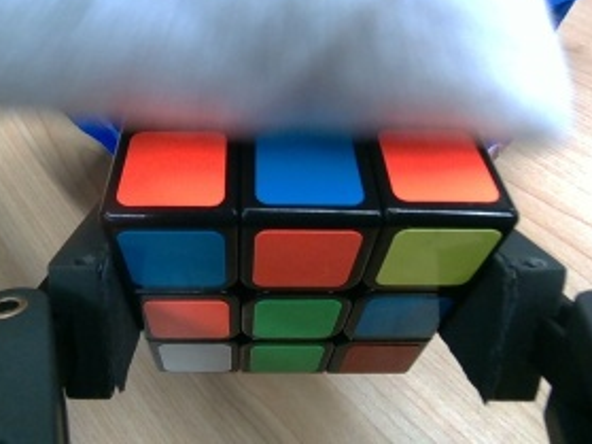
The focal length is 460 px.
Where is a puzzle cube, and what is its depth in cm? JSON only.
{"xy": [306, 253], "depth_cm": 7.0}
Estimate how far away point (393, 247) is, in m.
0.07
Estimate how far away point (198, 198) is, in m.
0.07
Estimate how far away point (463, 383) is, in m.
0.14
